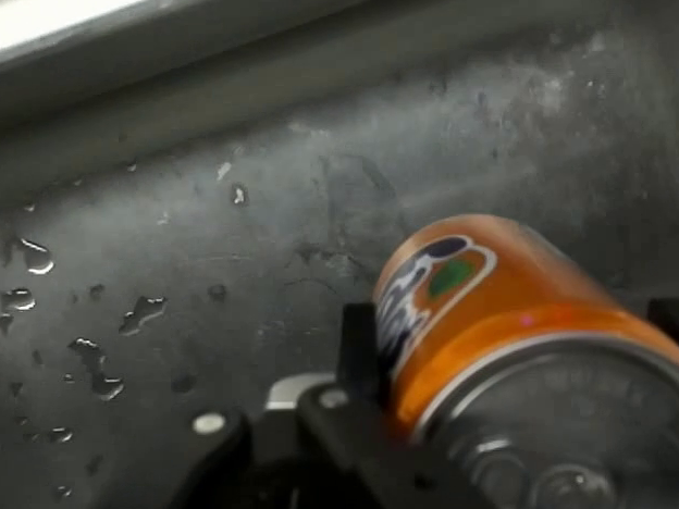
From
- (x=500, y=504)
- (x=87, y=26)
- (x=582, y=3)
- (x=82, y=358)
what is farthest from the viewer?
(x=82, y=358)

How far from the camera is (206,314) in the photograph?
0.362m

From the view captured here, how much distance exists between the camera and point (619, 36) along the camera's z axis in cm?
32.1

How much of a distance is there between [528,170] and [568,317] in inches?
8.86

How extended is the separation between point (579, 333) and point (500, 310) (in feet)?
0.047

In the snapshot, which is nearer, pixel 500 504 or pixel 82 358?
pixel 500 504

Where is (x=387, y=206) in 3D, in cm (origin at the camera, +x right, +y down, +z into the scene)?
(2.1, -2.1, 34.9)

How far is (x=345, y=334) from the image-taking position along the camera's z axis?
150 mm

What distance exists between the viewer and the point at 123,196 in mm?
354

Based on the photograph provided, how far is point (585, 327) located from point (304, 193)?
235 mm

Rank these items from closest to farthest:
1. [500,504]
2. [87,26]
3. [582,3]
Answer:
[500,504] → [87,26] → [582,3]

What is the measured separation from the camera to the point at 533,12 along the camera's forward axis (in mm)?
326

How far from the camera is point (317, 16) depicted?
1.032 ft

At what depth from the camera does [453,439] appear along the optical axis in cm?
12.6

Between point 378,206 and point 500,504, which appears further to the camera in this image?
point 378,206

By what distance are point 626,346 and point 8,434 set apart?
0.322 meters

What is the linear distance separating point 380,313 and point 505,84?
0.193 meters

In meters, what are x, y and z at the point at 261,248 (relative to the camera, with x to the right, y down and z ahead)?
(-0.034, -0.003, 0.355)

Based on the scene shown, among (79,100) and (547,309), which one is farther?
(79,100)

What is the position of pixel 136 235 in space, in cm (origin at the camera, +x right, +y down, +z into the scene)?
(-9.0, -0.8, 35.7)

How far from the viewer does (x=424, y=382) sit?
128 millimetres

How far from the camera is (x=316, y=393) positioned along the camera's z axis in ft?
0.414

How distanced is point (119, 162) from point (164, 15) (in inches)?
5.53
